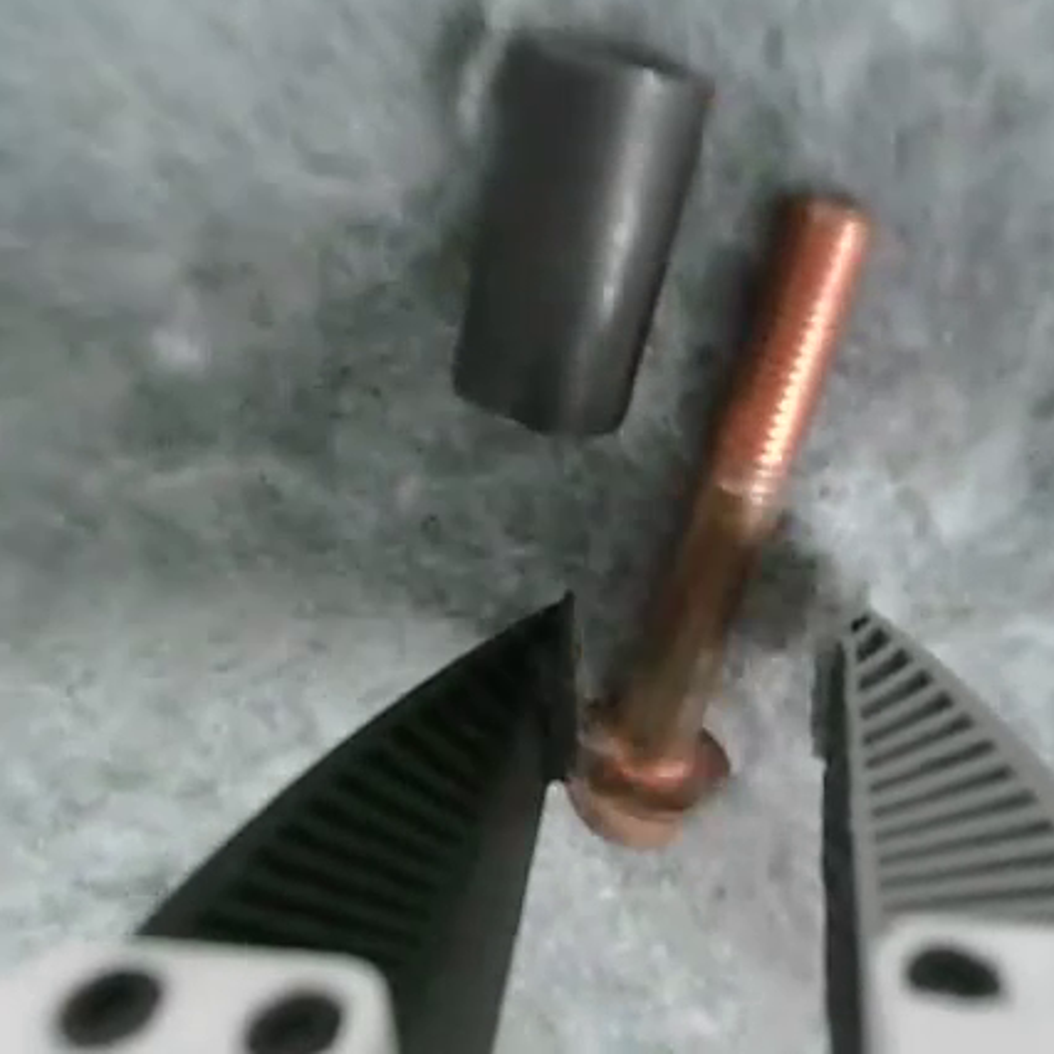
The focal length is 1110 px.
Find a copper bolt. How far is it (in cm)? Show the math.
Position in the image: (651, 758)
Edge pixels: (623, 843), (860, 210)
Size in pixels = √((860 - 623)² + (843 - 210)²) = 676 px
True size ≈ 7.4 cm
Depth = focal length · true size / size in pixels = 1110 · 7.4 / 676 = 12.2 cm
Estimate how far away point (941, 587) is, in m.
0.13
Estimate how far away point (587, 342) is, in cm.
10.3
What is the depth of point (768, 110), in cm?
10.7
